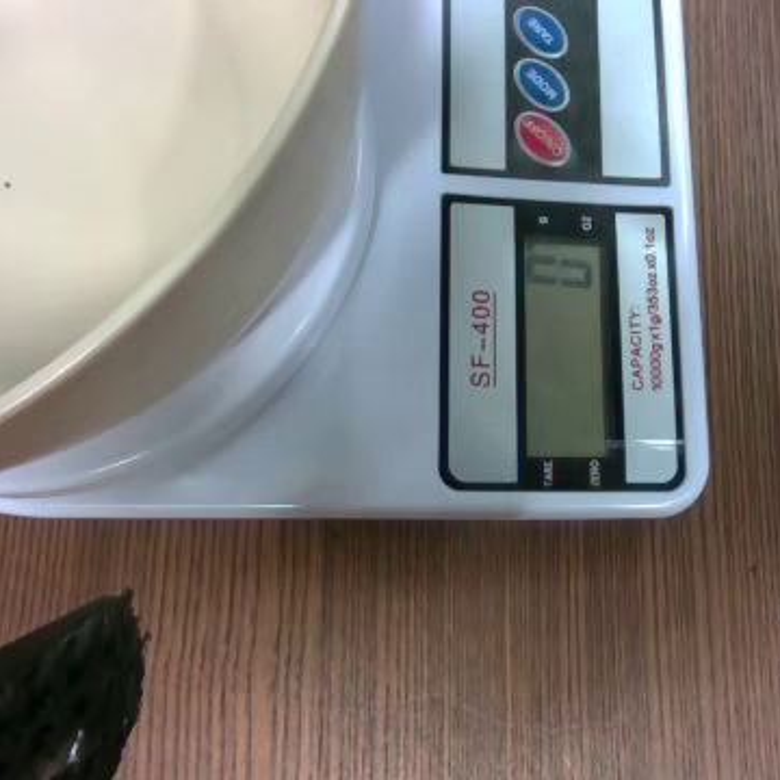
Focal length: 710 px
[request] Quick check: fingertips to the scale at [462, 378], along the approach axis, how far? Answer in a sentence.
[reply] Measured along the approach axis, the fingertips are short of the scale at [462, 378] by 7.1 cm.
